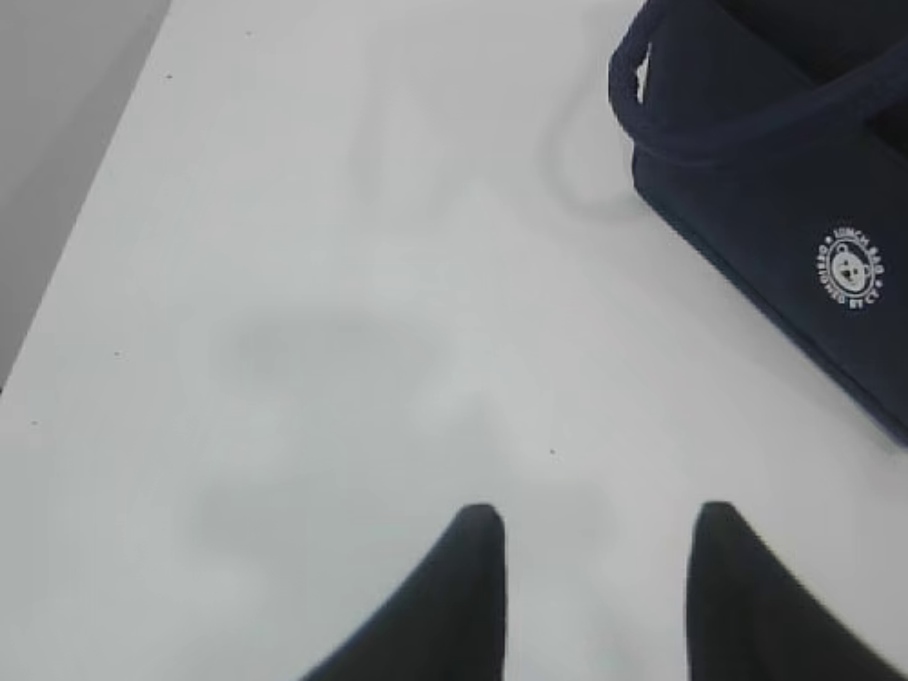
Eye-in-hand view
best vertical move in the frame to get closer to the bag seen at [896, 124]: up
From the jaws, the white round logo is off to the right as seen in the photo.
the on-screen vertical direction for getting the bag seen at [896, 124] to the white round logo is down
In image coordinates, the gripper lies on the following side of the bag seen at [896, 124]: left.
